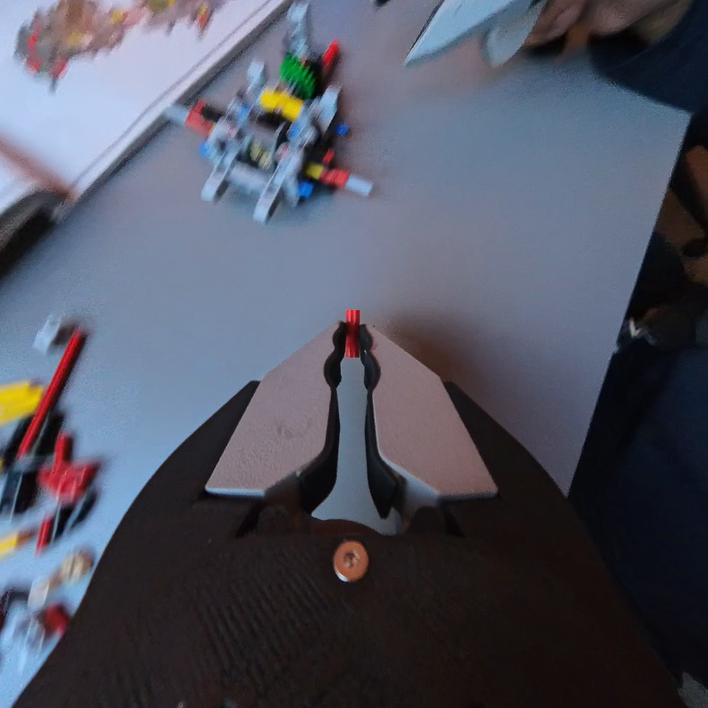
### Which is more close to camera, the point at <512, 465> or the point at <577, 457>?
Between the point at <512, 465> and the point at <577, 457>, the lens is nearest to the point at <512, 465>.

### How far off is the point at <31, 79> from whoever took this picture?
Looking through the camera, the point at <31, 79> is about 18.3 cm away.

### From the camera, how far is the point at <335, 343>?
The range from the camera to the point at <335, 343> is 11.6 cm.

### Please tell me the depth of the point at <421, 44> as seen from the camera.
The point at <421, 44> has a depth from the camera of 16.3 cm.

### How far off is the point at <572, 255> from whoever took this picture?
From the lens, the point at <572, 255> is about 20.4 cm away.

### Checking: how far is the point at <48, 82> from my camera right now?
The camera is separated from the point at <48, 82> by 18.4 cm.

